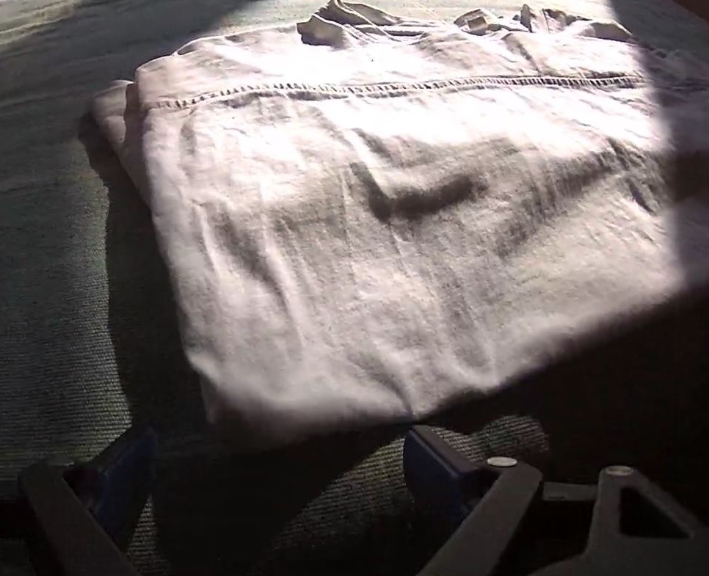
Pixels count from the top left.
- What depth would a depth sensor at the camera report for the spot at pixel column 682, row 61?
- 38.1 centimetres
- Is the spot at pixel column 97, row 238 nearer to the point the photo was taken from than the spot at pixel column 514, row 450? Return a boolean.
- False
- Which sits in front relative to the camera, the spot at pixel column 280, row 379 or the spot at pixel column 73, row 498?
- The spot at pixel column 73, row 498
